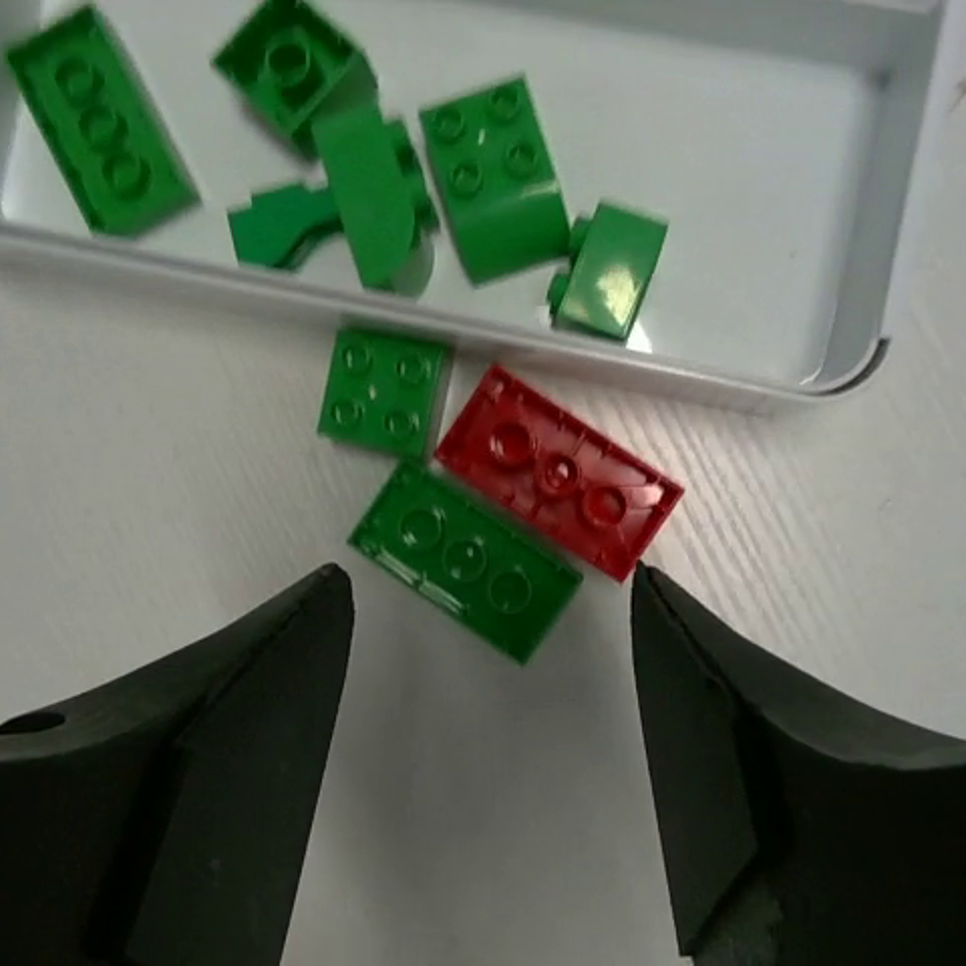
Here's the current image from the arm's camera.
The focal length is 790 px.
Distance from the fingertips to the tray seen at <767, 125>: 0.17 metres.
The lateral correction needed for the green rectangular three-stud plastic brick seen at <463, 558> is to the left.
